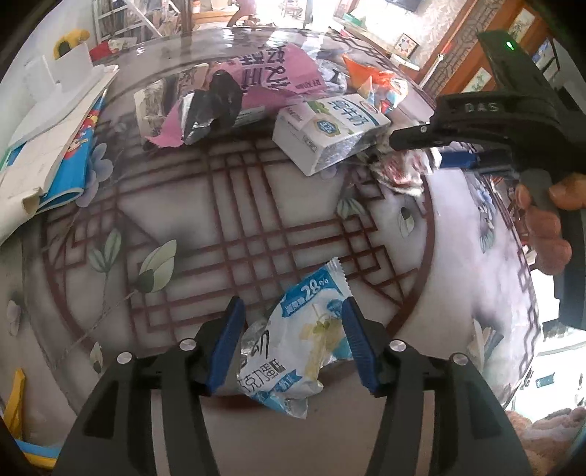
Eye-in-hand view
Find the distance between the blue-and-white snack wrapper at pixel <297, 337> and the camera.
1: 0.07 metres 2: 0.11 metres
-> 2
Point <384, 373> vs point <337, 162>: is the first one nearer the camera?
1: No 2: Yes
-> 2
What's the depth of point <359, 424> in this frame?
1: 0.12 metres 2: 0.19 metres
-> 1
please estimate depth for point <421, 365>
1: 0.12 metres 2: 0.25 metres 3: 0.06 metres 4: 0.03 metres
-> 3
